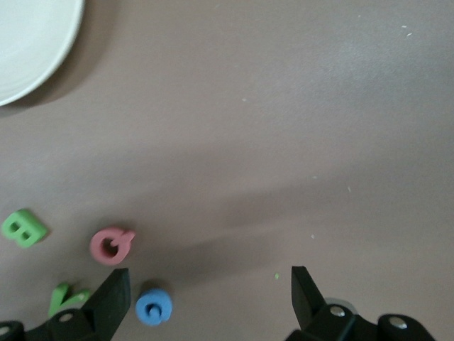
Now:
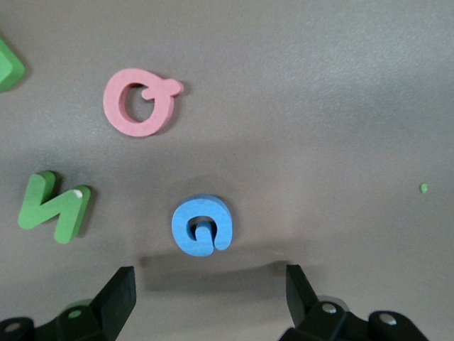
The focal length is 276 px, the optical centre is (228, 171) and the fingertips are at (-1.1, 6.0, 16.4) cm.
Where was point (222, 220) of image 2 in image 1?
[163, 305]
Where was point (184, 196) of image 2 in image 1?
[141, 291]
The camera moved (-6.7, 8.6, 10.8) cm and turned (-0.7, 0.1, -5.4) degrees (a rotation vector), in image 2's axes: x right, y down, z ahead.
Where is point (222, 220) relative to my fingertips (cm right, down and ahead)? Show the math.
In image 1: (163, 305)
Lens distortion: small
With the camera's turn undone = (163, 305) rotated by (0.7, -0.1, 5.4) degrees = (151, 294)
Shift in y = 294 - 220 = 74 px
Pixels from centre = 294 - 171 = 123 px
Depth = (focal length × move down - pixels from centre × move ahead) / shift = (276 × 8.6 - 123 × 10.8) / 74 = (2373.6 - 1328.4) / 74 = 1045.2 / 74 = 14.1 cm
Right of the camera = (x - centre x) × depth / focal length = (222 - 228) × 14.1 / 276 = -0.3 cm
Down from the camera = (y - centre y) × depth / focal length = (220 - 171) × 14.1 / 276 = 2.5 cm
Offset = (right, down, depth) - fingertips = (-0.3, 2.5, 14.1) - (-1.1, 6.0, 16.4) = (0.8, -3.5, -2.3) cm
Between the fingers? no
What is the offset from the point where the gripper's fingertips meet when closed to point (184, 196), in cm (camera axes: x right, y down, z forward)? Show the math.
In image 1: (141, 291)
Lens distortion: small
With the camera's turn undone = (141, 291) rotated by (0.7, -0.1, 5.4) degrees = (130, 278)
Shift in y = 278 - 196 = 82 px
Pixels from centre = 278 - 171 = 107 px
Depth = (focal length × move down - pixels from centre × move ahead) / shift = (276 × 8.6 - 107 × 10.8) / 82 = (2373.6 - 1155.6) / 82 = 1218 / 82 = 14.9 cm
Right of the camera = (x - centre x) × depth / focal length = (184 - 228) × 14.9 / 276 = -2.4 cm
Down from the camera = (y - centre y) × depth / focal length = (196 - 171) × 14.9 / 276 = 1.3 cm
Offset = (right, down, depth) - fingertips = (-2.4, 1.3, 14.9) - (-1.1, 6.0, 16.4) = (-1.3, -4.7, -1.5) cm
Between the fingers? no
